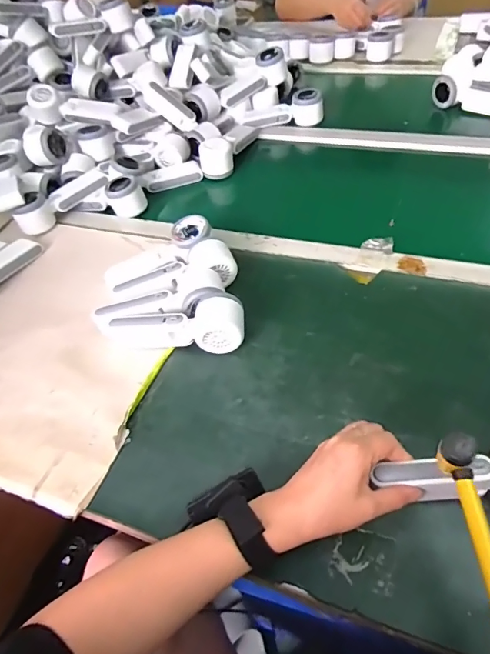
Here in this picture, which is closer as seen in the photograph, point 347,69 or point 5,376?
point 5,376

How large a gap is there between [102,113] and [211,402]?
64.1 centimetres

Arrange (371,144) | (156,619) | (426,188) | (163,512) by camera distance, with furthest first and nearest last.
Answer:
(426,188) → (371,144) → (163,512) → (156,619)

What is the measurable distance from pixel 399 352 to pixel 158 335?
28.7 centimetres

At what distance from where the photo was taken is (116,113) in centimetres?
85.4

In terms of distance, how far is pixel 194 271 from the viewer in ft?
1.977

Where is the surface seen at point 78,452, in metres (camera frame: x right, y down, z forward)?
(-0.179, 0.135, 0.491)

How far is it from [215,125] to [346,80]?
0.471 m

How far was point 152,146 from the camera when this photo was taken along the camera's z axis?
865 mm

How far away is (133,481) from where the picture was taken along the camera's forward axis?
1.513 feet

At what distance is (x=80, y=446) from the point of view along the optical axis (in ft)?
1.629

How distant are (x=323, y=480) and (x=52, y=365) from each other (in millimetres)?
376

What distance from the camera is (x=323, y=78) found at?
1175mm

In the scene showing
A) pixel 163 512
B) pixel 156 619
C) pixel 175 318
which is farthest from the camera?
pixel 175 318

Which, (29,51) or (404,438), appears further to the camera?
(29,51)

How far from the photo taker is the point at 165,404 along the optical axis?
1.719 ft

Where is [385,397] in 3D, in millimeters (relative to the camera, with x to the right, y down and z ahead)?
(153, 77, 491)

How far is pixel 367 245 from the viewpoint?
64.3 centimetres

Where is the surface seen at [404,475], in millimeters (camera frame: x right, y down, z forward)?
(138, 128, 389)

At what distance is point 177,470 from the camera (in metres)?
0.462

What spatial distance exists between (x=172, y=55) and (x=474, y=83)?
0.606m

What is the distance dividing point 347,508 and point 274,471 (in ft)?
0.336

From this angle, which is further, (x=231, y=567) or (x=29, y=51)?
(x=29, y=51)
